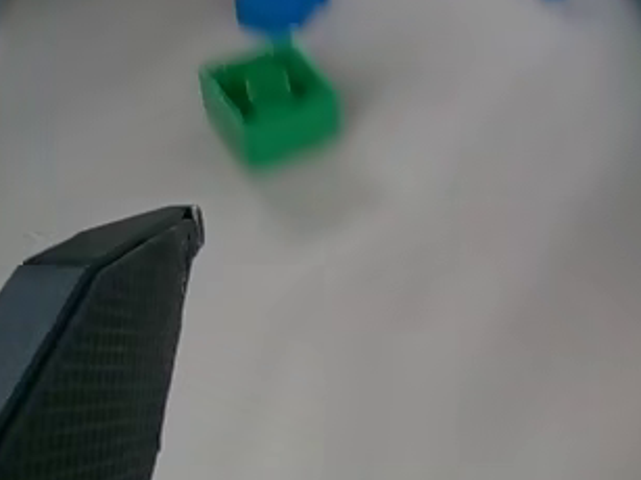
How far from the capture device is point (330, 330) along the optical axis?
21.8cm

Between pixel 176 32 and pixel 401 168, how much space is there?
0.340 feet

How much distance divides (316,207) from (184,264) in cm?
14.9

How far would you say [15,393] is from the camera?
6.5cm

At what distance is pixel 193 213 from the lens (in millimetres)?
99

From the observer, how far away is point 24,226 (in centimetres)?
24.5

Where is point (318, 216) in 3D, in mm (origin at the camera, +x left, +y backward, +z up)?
(0, -245, 7)

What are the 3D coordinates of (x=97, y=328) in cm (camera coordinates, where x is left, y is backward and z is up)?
(1.9, -7.7, -0.8)

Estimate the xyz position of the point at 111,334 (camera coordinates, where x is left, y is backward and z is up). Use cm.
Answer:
(1.9, -8.0, -0.8)

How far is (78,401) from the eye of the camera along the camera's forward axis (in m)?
0.073

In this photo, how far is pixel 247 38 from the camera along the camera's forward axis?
0.981 ft

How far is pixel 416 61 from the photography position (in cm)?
29.1

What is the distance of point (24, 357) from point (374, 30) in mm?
253

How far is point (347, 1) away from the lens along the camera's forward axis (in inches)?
12.35

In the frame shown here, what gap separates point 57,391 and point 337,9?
26.2cm

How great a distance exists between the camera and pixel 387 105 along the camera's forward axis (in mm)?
276

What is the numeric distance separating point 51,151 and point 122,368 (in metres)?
0.197

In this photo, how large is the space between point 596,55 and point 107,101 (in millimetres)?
172
